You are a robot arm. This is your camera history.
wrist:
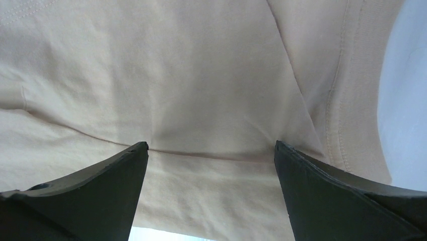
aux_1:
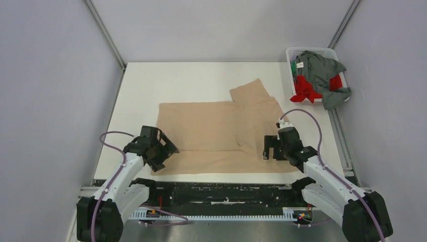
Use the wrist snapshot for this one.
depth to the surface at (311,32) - 13.0 cm.
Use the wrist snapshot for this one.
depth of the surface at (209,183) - 17.0 cm.
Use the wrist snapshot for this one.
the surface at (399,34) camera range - 12.5 cm.
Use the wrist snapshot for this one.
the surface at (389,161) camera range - 14.6 cm.
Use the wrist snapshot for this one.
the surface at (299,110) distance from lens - 14.4 cm.
